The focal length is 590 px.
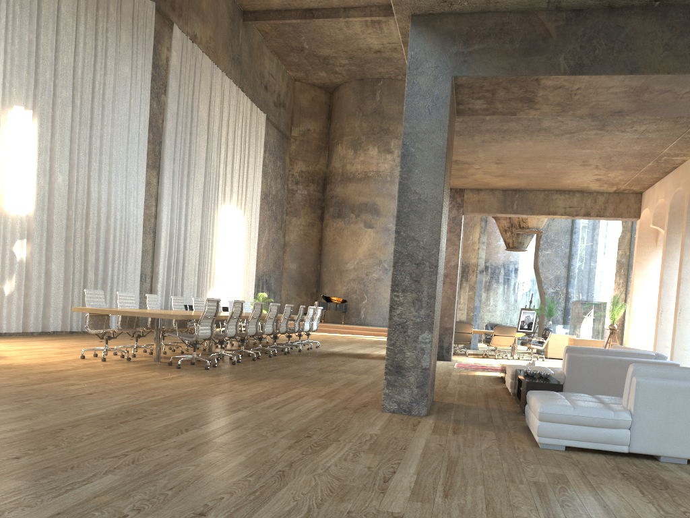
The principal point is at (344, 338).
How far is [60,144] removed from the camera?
41.2 feet

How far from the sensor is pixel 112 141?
14.3 metres

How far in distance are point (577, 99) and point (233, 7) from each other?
60.5 ft

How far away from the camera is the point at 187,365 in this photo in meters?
8.74

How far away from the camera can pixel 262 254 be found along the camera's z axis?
2544 centimetres

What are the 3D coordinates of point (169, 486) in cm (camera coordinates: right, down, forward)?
(-91, 77, 307)

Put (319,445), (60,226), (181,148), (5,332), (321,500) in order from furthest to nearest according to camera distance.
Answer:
(181,148)
(60,226)
(5,332)
(319,445)
(321,500)

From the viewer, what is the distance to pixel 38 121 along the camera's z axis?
1183cm

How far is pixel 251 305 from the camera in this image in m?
22.9

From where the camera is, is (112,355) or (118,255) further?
(118,255)

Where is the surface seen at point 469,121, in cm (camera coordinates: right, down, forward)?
(181, -317, 863)

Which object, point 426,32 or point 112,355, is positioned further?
point 112,355

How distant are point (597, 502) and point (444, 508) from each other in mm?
957

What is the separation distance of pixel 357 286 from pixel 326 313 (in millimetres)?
2163

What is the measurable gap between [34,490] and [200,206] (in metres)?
17.2

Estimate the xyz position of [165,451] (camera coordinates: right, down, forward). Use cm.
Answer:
(-114, 71, 377)

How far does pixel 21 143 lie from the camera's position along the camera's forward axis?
1147cm

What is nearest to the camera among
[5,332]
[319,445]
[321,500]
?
[321,500]

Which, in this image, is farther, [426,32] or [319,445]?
[426,32]

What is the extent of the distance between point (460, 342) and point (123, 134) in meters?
10.00

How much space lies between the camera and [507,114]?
657cm

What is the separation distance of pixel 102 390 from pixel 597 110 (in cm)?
589

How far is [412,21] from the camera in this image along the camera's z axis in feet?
18.7
